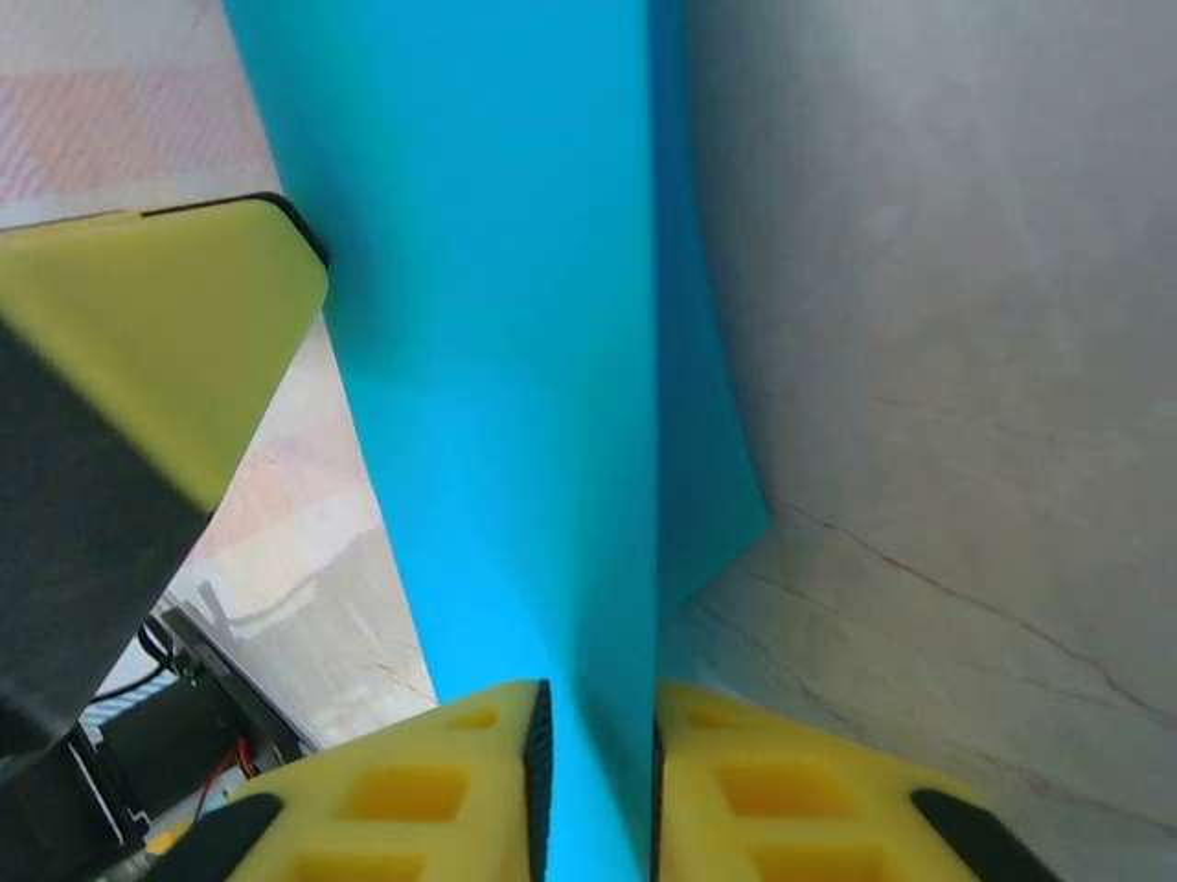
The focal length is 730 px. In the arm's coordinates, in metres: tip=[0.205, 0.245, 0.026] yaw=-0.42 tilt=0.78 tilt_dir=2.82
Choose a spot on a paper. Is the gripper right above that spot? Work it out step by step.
Paper: pixel (497, 368)
Going straight down, the gripper lands at: (620, 691)
Gap right in the picture ≈ -0.029 m
Gap up in the picture ≈ 0.035 m
Picture right, in the arm's axes = (cos(yaw), sin(yaw)) = (cos(-0.42), sin(-0.42)) = (0.913, -0.408)
Picture up, in the arm's axes = (-sin(yaw), cos(yaw)) = (0.408, 0.913)
Move = gap right · picture right + gap up · picture up = -0.029 · (0.913, -0.408) + 0.035 · (0.408, 0.913) = (-0.012, 0.044) m
Goal = tip + move = (0.205, 0.245) + (-0.012, 0.044) = (0.193, 0.289) m
Distance to move = √((-0.012)² + 0.044²) = 0.046 m
Lined up (within 0.02 m)? 0.046 ≥ 0.02, so no
